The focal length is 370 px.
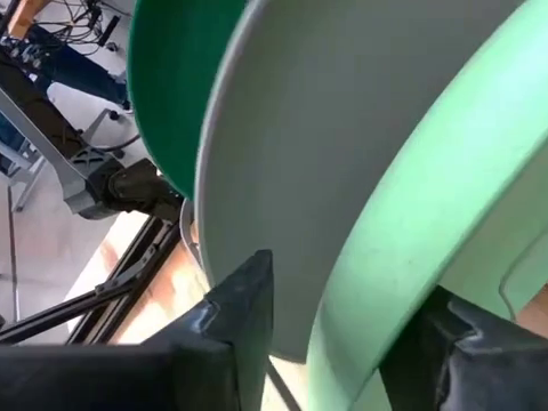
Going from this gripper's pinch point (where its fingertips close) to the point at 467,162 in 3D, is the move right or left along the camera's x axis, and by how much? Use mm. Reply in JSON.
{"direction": "right", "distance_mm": 21}

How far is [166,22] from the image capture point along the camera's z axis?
0.685 ft

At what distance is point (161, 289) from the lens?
54.1cm

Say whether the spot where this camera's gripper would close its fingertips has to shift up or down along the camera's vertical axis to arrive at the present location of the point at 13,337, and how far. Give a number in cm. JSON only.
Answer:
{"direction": "down", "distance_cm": 15.2}

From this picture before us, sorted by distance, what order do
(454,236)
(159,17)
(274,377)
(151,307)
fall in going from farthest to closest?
(151,307), (274,377), (159,17), (454,236)

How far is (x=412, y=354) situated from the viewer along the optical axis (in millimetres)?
71

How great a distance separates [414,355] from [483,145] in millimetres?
41

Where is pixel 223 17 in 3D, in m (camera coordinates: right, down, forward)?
(-0.030, -0.111, 0.216)

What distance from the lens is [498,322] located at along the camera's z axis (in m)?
0.063

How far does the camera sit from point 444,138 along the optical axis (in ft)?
0.216

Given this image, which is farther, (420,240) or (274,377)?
(274,377)

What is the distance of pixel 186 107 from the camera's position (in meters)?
0.239

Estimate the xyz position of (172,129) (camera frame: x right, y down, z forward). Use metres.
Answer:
(-0.066, -0.050, 0.242)

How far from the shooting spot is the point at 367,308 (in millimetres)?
74

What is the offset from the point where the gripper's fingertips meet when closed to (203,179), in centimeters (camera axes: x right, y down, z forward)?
(-3.7, -2.7, 2.2)

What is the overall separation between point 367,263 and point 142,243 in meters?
0.558

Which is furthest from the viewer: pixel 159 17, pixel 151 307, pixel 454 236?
pixel 151 307

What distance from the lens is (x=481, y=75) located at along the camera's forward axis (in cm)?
6.4

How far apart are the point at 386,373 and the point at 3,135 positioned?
7.367 feet

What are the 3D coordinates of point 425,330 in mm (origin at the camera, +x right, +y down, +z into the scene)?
(28, 23, 67)

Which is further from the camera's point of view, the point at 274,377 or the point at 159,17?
the point at 274,377

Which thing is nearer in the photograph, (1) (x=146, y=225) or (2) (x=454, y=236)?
(2) (x=454, y=236)

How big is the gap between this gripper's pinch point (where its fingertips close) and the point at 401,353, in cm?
3.8

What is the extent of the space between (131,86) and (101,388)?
0.712 feet

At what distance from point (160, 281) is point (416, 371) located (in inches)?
20.54

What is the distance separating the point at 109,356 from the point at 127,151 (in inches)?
92.56

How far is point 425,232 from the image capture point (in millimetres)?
66
